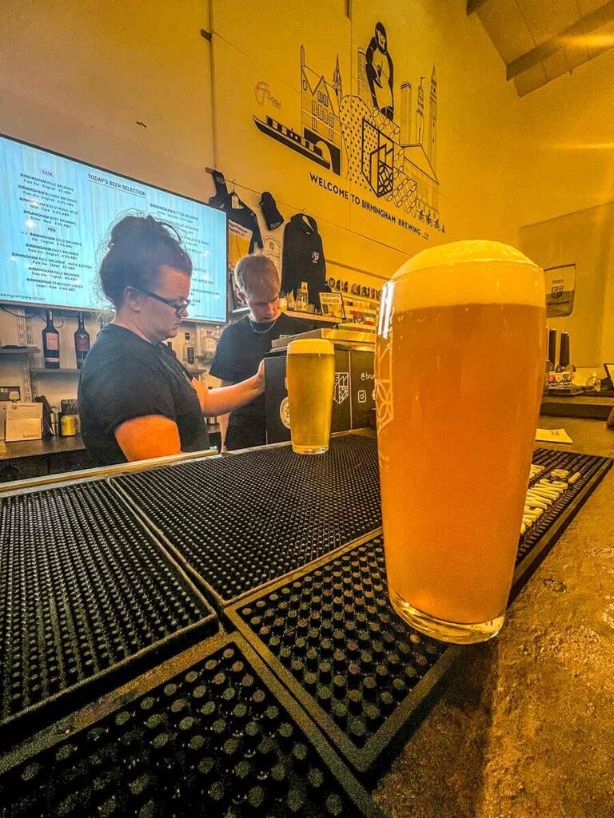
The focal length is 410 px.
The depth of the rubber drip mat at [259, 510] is 42.2 centimeters.
